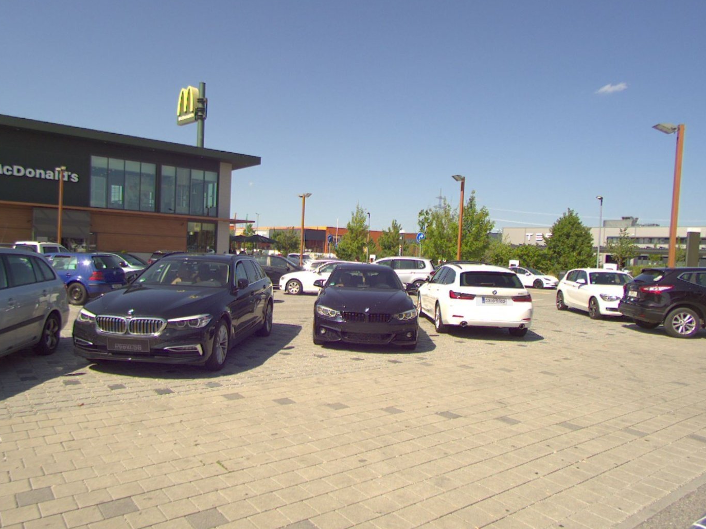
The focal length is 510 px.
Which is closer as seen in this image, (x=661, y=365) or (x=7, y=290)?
(x=7, y=290)

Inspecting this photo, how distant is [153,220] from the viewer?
38663 millimetres

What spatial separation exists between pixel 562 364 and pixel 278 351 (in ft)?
14.1

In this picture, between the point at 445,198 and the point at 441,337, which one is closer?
the point at 441,337

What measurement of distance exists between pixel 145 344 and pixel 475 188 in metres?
26.1

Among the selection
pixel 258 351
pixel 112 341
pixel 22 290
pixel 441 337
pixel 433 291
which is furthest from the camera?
pixel 433 291

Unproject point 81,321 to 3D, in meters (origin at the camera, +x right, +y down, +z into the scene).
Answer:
(-3.41, 0.68, 6.10)

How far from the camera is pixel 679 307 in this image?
40.4 feet

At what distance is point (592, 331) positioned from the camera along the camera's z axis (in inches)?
485

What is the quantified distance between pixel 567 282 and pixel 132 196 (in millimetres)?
34104

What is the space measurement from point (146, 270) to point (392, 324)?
3942 millimetres

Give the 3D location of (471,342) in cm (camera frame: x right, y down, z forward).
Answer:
(220, 141, 989)

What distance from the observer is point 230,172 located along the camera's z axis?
42.9 meters

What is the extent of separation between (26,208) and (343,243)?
72.6ft

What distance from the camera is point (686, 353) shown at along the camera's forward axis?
988 centimetres

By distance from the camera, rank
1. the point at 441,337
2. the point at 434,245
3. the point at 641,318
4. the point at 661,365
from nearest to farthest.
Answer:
the point at 661,365, the point at 441,337, the point at 641,318, the point at 434,245

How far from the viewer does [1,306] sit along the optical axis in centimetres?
546

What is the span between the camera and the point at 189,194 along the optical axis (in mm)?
40635

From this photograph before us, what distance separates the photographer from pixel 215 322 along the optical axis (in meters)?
6.15

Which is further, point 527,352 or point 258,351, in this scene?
point 527,352

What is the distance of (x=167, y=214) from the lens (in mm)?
37833

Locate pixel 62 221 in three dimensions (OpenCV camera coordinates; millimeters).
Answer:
(-20069, -2881, 33411)

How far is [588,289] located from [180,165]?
32.8 m
